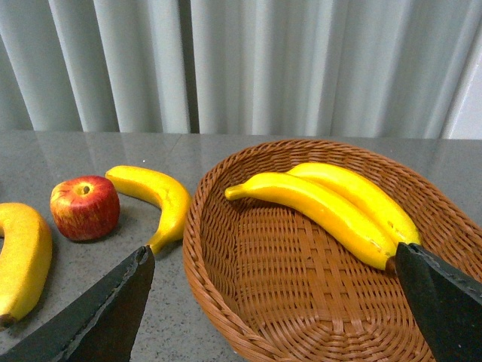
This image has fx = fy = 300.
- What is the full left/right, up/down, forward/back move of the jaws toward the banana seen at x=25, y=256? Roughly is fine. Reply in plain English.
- 21 centimetres left, 12 centimetres down and 13 centimetres forward to get there.
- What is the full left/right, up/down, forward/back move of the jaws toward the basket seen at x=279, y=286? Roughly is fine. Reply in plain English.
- 3 centimetres right, 15 centimetres down and 11 centimetres forward to get there.
